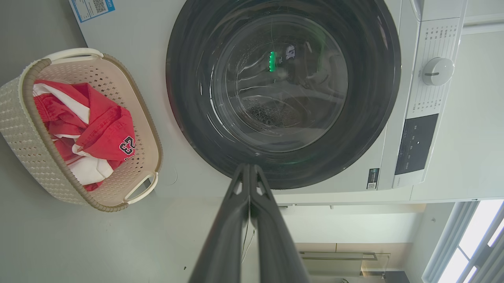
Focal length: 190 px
1. If the photo were mistakenly rotated 180 degrees and then flipped top-to-bottom, which side of centre would the round knob be on, left or right?
1. left
2. right
1. left
2. After a horizontal flip of this frame, like a selfie preview, where would the round knob appear: left or right?
1. left
2. right
1. left
